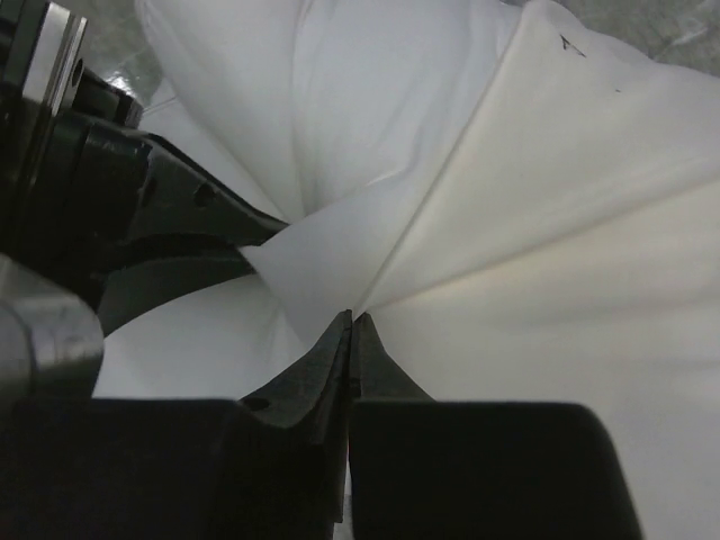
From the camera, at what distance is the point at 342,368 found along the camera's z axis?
9.6 cm

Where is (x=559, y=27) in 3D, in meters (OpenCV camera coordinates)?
(0.082, -0.104, 0.189)

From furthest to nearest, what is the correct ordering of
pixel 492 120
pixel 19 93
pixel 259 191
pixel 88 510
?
pixel 259 191 → pixel 492 120 → pixel 19 93 → pixel 88 510

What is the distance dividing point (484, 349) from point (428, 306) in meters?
0.030

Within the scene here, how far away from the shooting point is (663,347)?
19.6 centimetres

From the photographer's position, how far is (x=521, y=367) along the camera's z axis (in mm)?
184

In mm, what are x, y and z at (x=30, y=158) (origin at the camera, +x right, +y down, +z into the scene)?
(-71, -23, 92)

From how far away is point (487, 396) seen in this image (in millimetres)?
181

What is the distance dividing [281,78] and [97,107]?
3.08 inches

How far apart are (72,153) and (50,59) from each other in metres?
0.019

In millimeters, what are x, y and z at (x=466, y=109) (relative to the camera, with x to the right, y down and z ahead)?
(38, -62, 172)

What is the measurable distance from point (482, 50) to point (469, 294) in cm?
9.9

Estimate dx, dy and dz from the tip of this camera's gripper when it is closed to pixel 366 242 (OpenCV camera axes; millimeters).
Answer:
(4, -28, 14)

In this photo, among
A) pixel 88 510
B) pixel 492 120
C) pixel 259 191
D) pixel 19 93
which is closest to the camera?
pixel 88 510

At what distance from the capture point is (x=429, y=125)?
0.171m

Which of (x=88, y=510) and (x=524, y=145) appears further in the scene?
(x=524, y=145)

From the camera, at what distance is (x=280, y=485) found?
0.162 feet

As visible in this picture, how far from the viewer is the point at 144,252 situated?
0.413 feet

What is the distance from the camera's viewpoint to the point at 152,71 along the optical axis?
32.6 centimetres

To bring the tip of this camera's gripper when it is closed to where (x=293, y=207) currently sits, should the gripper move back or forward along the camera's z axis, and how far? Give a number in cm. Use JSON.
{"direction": "forward", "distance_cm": 5.2}

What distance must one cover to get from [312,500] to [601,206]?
0.170 meters

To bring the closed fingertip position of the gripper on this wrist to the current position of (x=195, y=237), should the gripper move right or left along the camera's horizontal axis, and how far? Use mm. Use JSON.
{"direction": "left", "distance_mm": 49}

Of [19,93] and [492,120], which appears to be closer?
[19,93]

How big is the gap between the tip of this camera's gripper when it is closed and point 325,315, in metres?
0.026

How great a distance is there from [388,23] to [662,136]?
12.8 centimetres

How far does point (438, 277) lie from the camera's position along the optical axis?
0.169 metres

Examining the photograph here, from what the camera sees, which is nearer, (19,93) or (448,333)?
(19,93)
